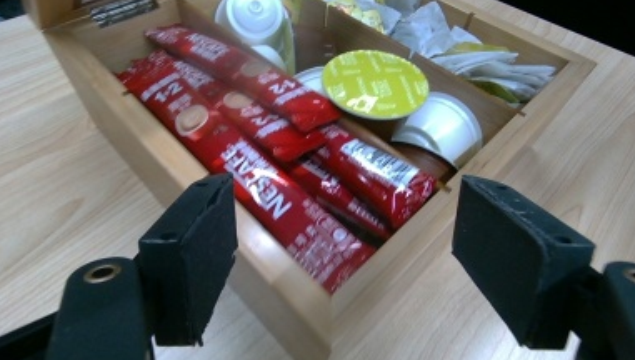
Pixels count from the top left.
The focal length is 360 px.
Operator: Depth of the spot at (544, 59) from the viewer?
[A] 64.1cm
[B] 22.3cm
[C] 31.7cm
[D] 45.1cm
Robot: [B]
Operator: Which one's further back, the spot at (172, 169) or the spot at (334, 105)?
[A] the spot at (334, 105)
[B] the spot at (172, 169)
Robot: [A]
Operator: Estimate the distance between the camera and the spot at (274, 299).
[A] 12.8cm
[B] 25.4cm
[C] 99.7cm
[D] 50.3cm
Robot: [A]
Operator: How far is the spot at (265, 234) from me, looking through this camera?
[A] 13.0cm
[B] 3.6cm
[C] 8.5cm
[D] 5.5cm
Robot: [A]
